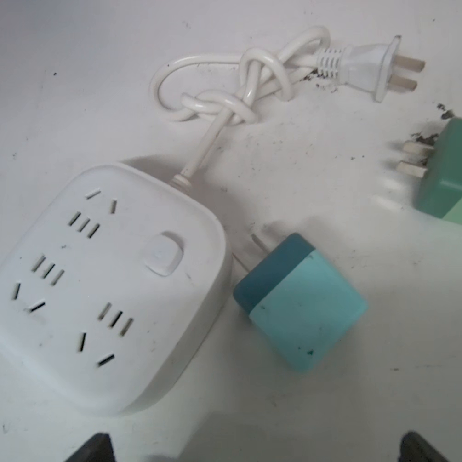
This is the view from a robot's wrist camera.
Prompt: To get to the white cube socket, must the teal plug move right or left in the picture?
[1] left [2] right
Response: 1

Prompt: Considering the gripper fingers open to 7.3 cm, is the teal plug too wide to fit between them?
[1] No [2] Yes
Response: 1

